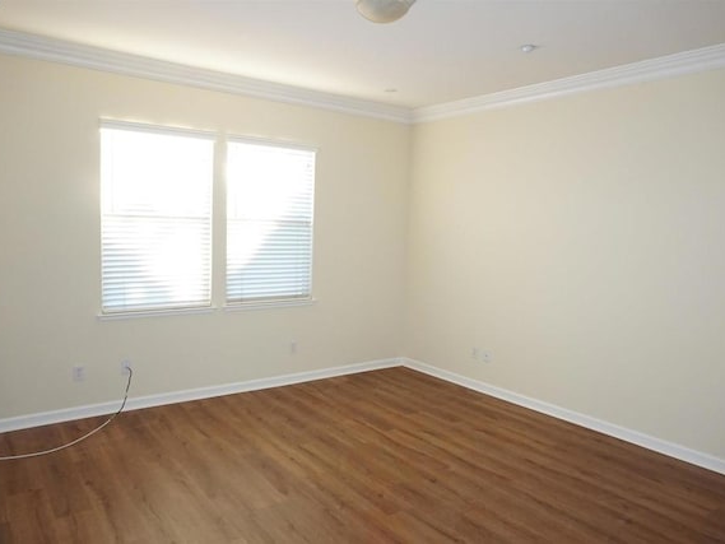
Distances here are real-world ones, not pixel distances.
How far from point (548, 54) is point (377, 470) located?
2.99m

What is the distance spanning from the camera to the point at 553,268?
177 inches

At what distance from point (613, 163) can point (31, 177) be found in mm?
4238

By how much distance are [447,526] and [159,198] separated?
323 cm

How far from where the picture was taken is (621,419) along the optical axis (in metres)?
4.06

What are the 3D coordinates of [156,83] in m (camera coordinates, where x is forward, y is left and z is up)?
(4.33, 1.63, 1.49)

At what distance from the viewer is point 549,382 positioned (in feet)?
15.0

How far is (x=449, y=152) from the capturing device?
5.45 metres

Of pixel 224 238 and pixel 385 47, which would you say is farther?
pixel 224 238

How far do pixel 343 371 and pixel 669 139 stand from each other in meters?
3.56

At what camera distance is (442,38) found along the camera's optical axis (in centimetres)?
343

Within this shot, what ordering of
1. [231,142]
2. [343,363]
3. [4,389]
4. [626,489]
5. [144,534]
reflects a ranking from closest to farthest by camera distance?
[144,534], [626,489], [4,389], [231,142], [343,363]

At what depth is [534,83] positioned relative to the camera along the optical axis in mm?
4461

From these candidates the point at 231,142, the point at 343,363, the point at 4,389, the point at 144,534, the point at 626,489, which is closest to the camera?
the point at 144,534

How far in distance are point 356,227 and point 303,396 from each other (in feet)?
5.86

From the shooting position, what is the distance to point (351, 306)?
5609 mm

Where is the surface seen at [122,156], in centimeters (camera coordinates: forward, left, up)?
(422, 184, 89)

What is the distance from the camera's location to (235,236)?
15.9 ft

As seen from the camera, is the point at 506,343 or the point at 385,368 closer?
the point at 506,343

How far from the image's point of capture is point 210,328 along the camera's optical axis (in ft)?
15.6

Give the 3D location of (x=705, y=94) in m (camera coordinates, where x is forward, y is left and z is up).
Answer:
(3.55, -2.27, 1.17)

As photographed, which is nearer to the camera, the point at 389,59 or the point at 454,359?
the point at 389,59

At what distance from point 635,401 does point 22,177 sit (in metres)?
4.68
